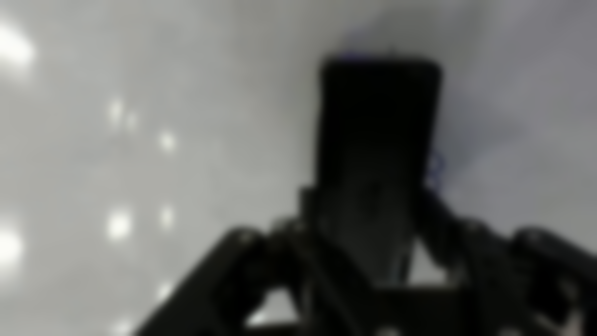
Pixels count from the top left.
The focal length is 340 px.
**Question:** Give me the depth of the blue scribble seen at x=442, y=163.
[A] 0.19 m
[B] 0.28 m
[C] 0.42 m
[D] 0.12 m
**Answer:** [A]

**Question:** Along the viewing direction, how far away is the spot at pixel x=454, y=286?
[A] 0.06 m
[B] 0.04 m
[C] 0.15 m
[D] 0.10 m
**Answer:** [D]

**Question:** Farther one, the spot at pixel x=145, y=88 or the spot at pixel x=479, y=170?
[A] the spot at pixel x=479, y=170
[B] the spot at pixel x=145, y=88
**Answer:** [A]

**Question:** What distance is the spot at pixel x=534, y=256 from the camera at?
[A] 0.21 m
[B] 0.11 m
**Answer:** [B]

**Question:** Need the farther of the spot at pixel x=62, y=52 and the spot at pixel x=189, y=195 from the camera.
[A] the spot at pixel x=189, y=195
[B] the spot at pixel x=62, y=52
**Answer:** [A]

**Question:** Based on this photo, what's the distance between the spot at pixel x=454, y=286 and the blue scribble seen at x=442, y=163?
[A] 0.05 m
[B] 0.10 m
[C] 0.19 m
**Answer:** [B]

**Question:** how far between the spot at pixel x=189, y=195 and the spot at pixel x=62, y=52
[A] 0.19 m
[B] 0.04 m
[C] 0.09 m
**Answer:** [C]

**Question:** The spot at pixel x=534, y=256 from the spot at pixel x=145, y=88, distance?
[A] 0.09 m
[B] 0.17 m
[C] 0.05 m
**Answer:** [B]

